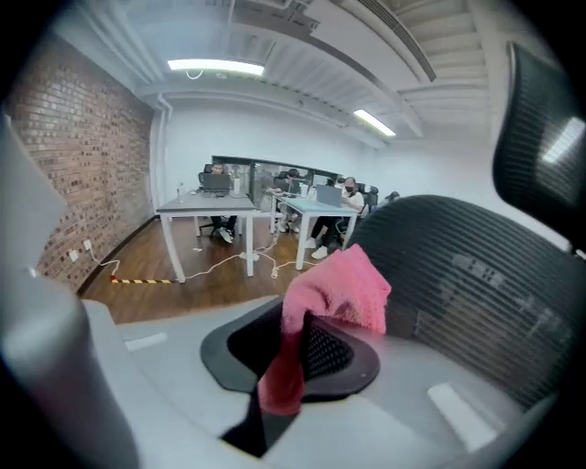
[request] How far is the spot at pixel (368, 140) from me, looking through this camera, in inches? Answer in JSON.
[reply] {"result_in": 120.1}
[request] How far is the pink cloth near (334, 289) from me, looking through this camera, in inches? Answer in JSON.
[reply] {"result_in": 3.4}
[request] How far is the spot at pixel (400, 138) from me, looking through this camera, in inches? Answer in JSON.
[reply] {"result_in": 103.6}
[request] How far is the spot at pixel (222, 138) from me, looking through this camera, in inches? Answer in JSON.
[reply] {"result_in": 93.7}
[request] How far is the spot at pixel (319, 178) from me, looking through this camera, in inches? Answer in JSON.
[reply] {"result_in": 145.5}
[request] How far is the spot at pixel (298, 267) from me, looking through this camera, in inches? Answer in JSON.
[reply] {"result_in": 62.7}
